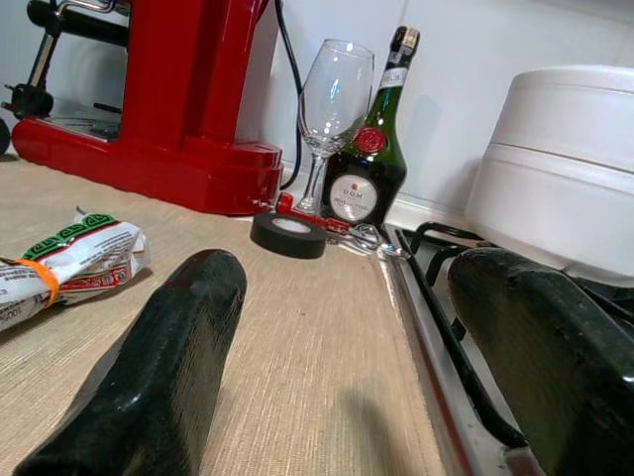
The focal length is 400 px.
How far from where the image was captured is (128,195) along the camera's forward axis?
388 mm

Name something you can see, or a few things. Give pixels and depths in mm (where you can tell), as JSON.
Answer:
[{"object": "wine glass", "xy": [336, 93]}, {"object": "green bottle", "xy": [369, 169], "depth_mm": 472}]

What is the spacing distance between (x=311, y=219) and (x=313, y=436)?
0.966 ft

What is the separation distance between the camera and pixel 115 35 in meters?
0.47

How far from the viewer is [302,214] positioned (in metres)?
0.43

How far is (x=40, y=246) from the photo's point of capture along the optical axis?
0.18 metres

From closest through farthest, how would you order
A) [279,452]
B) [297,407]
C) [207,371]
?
1. [207,371]
2. [279,452]
3. [297,407]

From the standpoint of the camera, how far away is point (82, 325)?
0.581ft

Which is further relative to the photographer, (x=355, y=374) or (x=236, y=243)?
(x=236, y=243)

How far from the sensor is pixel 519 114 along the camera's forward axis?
39.1cm

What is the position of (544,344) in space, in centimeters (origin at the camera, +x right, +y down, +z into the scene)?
(3.9, 1.9, 6.8)

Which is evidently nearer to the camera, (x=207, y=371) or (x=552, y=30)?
(x=207, y=371)

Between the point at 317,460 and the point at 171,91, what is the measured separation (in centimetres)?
34.4

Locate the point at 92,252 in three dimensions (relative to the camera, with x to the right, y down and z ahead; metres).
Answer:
(-0.104, 0.009, 0.188)

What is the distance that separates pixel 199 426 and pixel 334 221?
0.38m

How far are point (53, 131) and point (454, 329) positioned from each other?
41.9 cm

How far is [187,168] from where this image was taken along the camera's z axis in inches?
15.26

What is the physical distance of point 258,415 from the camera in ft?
0.50
